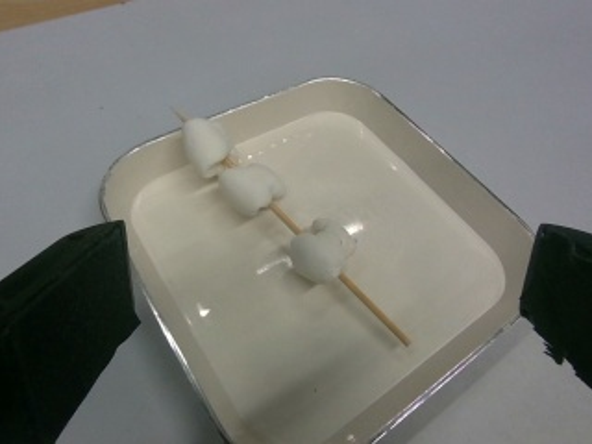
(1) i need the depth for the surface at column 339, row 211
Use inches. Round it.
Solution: Somewhere near 8 in.
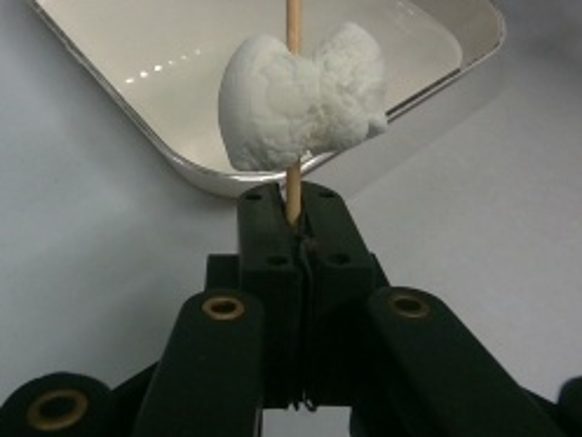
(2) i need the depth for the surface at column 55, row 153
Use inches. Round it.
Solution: Somewhere near 6 in.
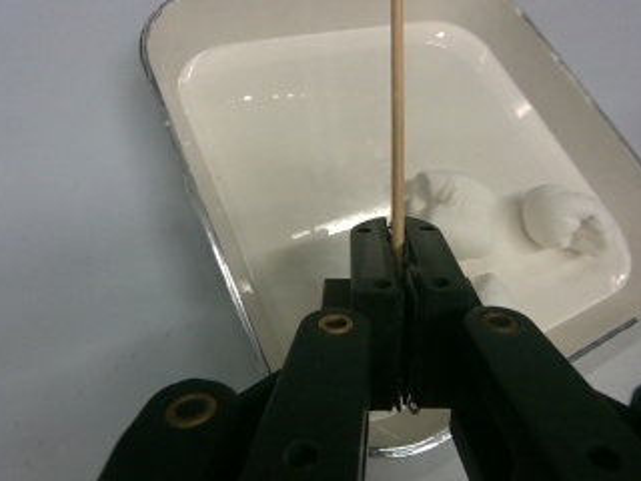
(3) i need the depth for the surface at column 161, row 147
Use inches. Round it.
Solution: Somewhere near 5 in.
